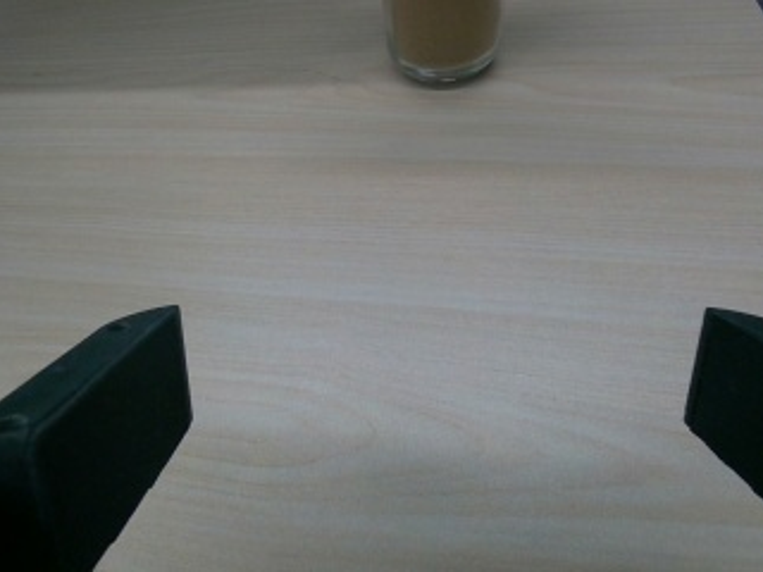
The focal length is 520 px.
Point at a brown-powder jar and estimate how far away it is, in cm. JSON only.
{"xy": [442, 29], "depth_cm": 22.7}
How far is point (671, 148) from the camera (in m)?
0.203
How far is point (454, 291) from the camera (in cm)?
17.0
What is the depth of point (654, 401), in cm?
13.9
